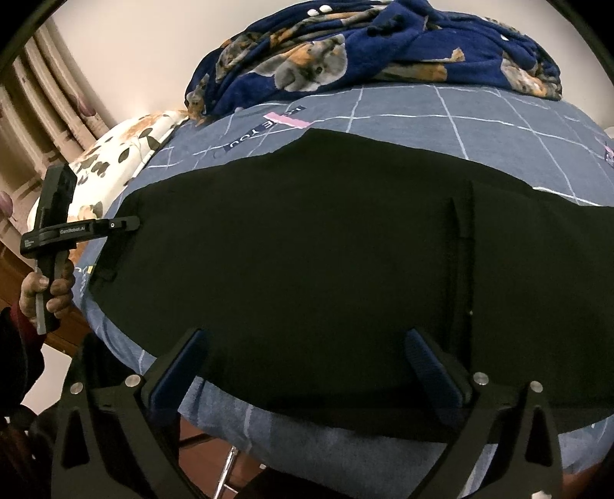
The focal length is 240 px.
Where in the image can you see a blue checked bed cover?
(498, 127)

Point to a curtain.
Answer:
(42, 115)

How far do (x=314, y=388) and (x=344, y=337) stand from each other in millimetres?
29

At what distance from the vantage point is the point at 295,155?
20.7cm

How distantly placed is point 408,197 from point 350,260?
6.3 centimetres

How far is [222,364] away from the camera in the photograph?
4.74 inches

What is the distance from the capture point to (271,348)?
4.67 inches

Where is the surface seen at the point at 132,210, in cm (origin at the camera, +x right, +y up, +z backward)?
(-24.0, 6.9, -25.8)

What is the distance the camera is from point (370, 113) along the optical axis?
25.2 cm

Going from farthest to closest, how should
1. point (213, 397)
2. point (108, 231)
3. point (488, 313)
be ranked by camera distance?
point (108, 231) → point (213, 397) → point (488, 313)

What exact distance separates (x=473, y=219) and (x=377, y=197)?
0.223 feet

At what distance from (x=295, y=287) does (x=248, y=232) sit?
5.9cm

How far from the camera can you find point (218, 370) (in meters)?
0.119

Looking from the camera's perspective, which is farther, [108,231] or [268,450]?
[108,231]

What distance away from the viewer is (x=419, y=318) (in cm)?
10.5

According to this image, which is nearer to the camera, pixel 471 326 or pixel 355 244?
pixel 471 326

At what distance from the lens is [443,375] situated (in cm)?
6.8

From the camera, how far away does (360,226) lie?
14.5 centimetres

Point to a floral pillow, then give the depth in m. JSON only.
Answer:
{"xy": [127, 154], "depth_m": 0.472}

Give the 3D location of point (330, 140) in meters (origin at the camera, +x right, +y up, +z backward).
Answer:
(0.023, 0.113, -0.201)
